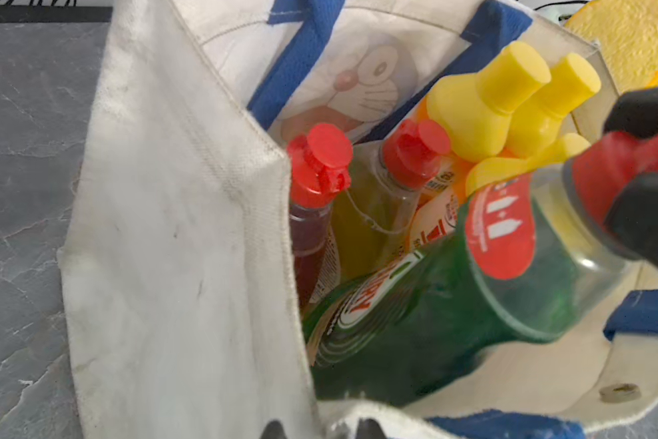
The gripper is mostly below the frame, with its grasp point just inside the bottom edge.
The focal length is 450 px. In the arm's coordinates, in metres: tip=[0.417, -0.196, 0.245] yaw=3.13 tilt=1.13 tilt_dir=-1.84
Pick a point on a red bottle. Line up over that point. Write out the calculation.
Red bottle: at (318, 150)
Where the gripper would land: (320, 434)
Offset right in the image ≈ 0.017 m
Offset up in the image ≈ 0.100 m
Image right, in the arm's axes = (cos(yaw), sin(yaw)) = (cos(3.13), sin(3.13)) = (-1.000, 0.012)
Image up, in the arm's axes = (-sin(yaw), cos(yaw)) = (-0.012, -1.000)
Move = offset right * image right + offset up * image up = 0.017 * (-1.000, 0.012) + 0.100 * (-0.012, -1.000) = (-0.018, -0.100) m
New position = tip + move = (0.417, -0.196) + (-0.018, -0.100) = (0.399, -0.296) m
Length of the move = sqrt((-0.018)^2 + (-0.100)^2) = 0.102 m
Lined up already (within 0.02 m)? 0.102 >= 0.02, so no
